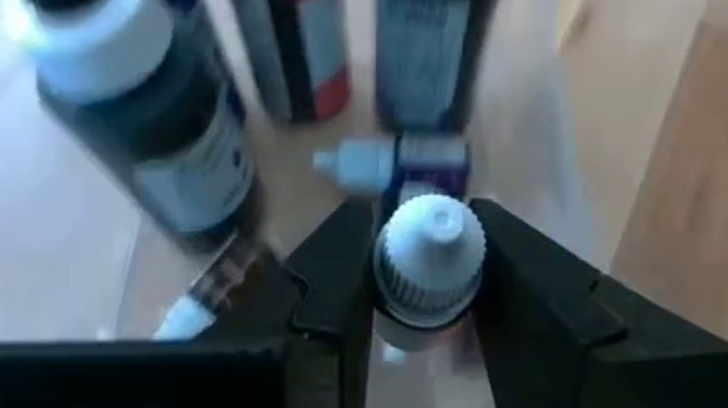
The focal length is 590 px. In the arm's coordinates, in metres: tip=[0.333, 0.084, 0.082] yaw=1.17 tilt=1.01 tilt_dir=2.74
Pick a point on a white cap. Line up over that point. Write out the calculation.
White cap: pixel (430, 242)
Spot straight below the gripper: (415, 352)
Offset right in the picture ≈ -0.002 m
Offset up in the picture ≈ -0.015 m, after correcting for the viewing angle (in raw pixels, the point is above the landing spot)
Picture right, in the arm's axes = (cos(yaw), sin(yaw)) = (cos(1.17), sin(1.17)) = (0.390, 0.921)
Picture up, in the arm's axes = (-sin(yaw), cos(yaw)) = (-0.921, 0.390)
Move = offset right × picture right + offset up × picture up = -0.002 × (0.390, 0.921) + (-0.015) × (-0.921, 0.390) = (0.013, -0.008) m
New position = tip + move = (0.333, 0.084) + (0.013, -0.008) = (0.346, 0.076) m
Length of the move = √(0.013² + (-0.008)²) = 0.015 m
Lined up before moving (within 0.02 m)? 0.015 < 0.02, so yes
